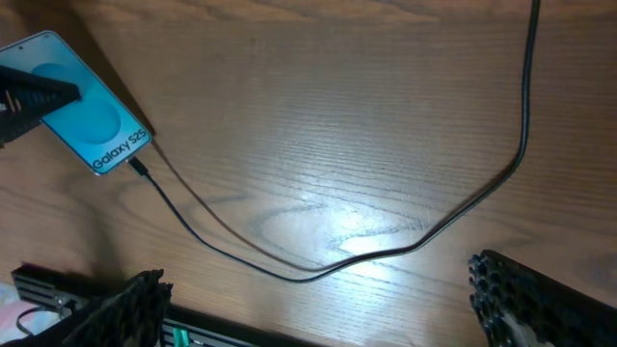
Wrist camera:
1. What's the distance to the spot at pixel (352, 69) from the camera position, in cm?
roughly 27.7cm
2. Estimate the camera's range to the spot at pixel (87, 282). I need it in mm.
roughly 499mm
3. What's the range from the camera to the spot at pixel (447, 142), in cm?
roughly 27.4cm
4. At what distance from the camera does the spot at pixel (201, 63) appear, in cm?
roughly 31.6cm
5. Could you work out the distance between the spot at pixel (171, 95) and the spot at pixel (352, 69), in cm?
roughly 19.8cm
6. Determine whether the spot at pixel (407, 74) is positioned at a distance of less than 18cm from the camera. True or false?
false
